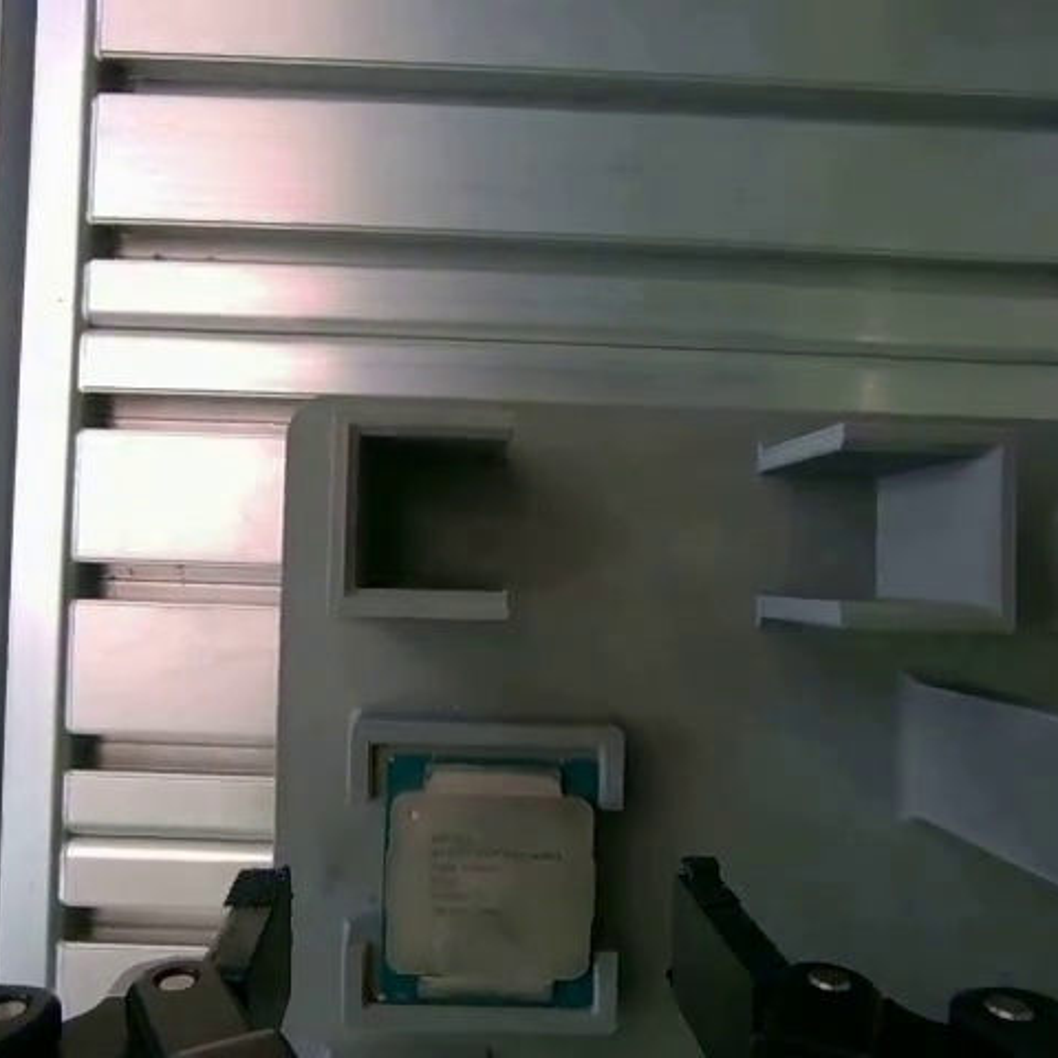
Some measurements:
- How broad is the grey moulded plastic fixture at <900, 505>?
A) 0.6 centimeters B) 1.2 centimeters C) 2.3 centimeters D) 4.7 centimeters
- D
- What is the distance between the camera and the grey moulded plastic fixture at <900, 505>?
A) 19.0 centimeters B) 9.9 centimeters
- A
